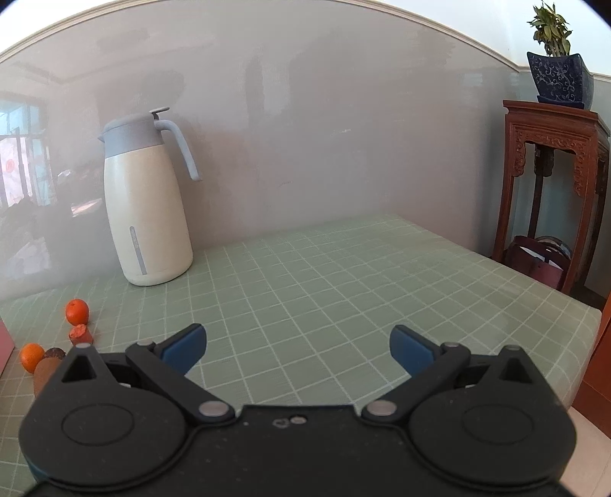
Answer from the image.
[INFO] camera range to the point at <133, 60>: 36.2 cm
[INFO] the point at <152, 87> depth value: 39.8 cm
[INFO] further back: the point at <254, 328> or the point at <311, 141>: The point at <311, 141>
[INFO] the point at <522, 361> z-depth: 6.6 cm
[INFO] measured distance the point at <254, 328> to the point at <522, 361>: 27.5 cm
[INFO] the point at <490, 98> depth: 69.4 cm
[INFO] distance from the point at <152, 87> to the point at <60, 261>: 39.2 cm
[INFO] point-to-point distance the point at <133, 60>–the point at <490, 98>: 103.7 cm
